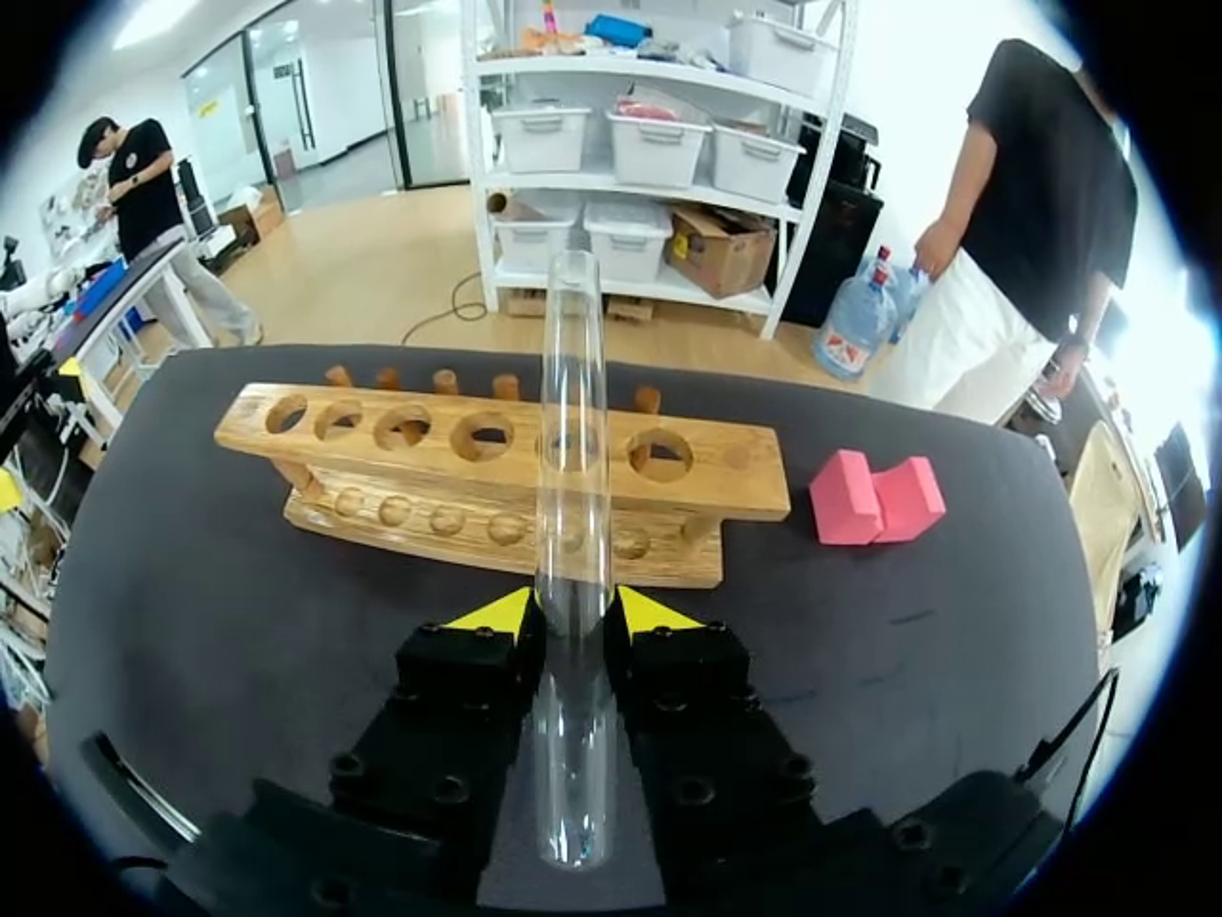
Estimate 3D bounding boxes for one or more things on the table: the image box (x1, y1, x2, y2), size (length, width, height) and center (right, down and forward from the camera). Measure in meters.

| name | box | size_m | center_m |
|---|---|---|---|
| pink block | [810, 451, 884, 544] | [0.044, 0.035, 0.039] | [0.139, 0.027, 0.206] |

